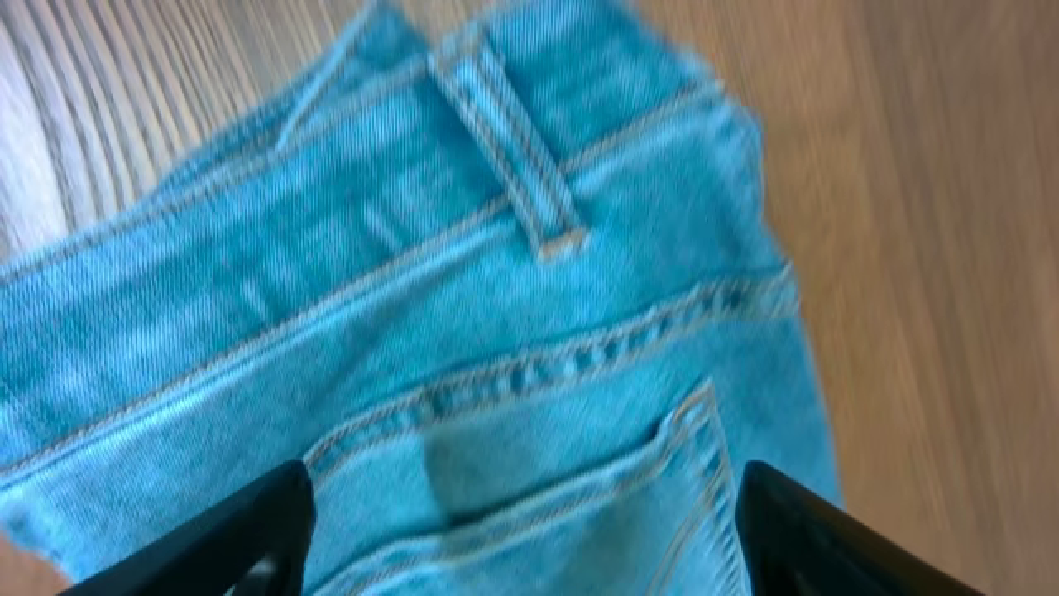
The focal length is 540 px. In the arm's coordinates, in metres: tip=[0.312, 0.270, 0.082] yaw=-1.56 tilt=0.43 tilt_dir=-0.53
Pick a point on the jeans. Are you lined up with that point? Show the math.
Jeans: pixel (442, 292)
Going straight down, the gripper lands at: (464, 369)
Offset right in the image ≈ -0.008 m
Offset up in the image ≈ 0.027 m
Image right, in the arm's axes = (cos(yaw), sin(yaw)) = (cos(-1.56), sin(-1.56)) = (0.011, -1.000)
Image up, in the arm's axes = (-sin(yaw), cos(yaw)) = (1.000, 0.011)
Move = offset right × image right + offset up × image up = -0.008 × (0.011, -1.000) + 0.027 × (1.000, 0.011) = (0.027, 0.008) m
Goal = tip + move = (0.312, 0.270) + (0.027, 0.008) = (0.339, 0.278) m
Distance to move = √(0.027² + 0.008²) = 0.028 m
Lined up (within 0.02 m)? 0.028 ≥ 0.02, so no
